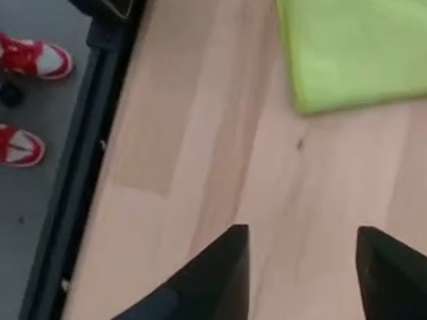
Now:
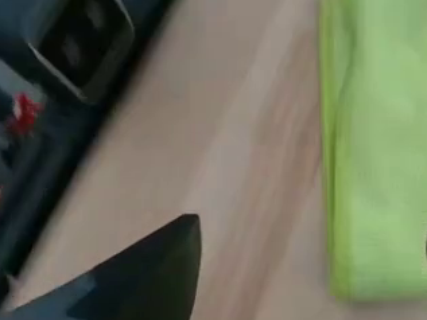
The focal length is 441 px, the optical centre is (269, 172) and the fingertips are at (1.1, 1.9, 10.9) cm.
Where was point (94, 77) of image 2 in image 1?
[130, 1]
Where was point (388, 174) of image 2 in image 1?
[322, 37]
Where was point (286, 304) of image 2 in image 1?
[272, 124]
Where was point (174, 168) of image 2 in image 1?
[189, 56]
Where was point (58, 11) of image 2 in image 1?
out of view
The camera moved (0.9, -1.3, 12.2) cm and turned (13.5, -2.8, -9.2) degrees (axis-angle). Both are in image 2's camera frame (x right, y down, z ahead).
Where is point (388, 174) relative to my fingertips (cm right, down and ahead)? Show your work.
Same point in image 1: (322, 37)
Lens distortion: small
Corrected for the turn = (322, 37) rotated by (-13.5, 2.8, 9.2) degrees = (354, 155)
Shift in x = 354 - 388 = -34 px
Pixels from centre = 354 - 269 = 85 px
Depth = (focal length * move right - pixels from centre * move ahead) / shift = (441 * 0.9 - 85 * 12.2) / (-34) = (396.9 - 1037) / (-34) = -640.1 / (-34) = 18.8 cm
Right of the camera = (x - centre x) * depth / focal length = (388 - 269) * 18.8 / 441 = 5.1 cm
Down from the camera = (y - centre y) * depth / focal length = (174 - 172) * 18.8 / 441 = 0.1 cm
From the fingertips = (right, down, depth) - fingertips = (5.1, 0.1, 18.8) - (1.1, 1.9, 10.9) = (4.0, -1.8, 7.9) cm
If I closed now, would that point be between the fingertips? no
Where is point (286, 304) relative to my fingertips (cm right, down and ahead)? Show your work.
Same point in image 1: (272, 124)
Lens distortion: small
Corrected for the turn = (272, 124) rotated by (-13.5, 2.8, 9.2) degrees = (293, 231)
Shift in y = 231 - 304 = -73 px
Pixels from centre = 231 - 172 = 59 px
Depth = (focal length * move down - pixels from centre * move ahead) / shift = (441 * (-1.3) - 59 * 12.2) / (-73) = (-573.3 - 719.8) / (-73) = -1293.1 / (-73) = 17.7 cm
Right of the camera = (x - centre x) * depth / focal length = (286 - 269) * 17.7 / 441 = 0.7 cm
Down from the camera = (y - centre y) * depth / focal length = (304 - 172) * 17.7 / 441 = 5.3 cm
From the fingertips = (right, down, depth) - fingertips = (0.7, 5.3, 17.7) - (1.1, 1.9, 10.9) = (-0.4, 3.4, 6.8) cm
If I closed now, would that point be between the fingertips? no
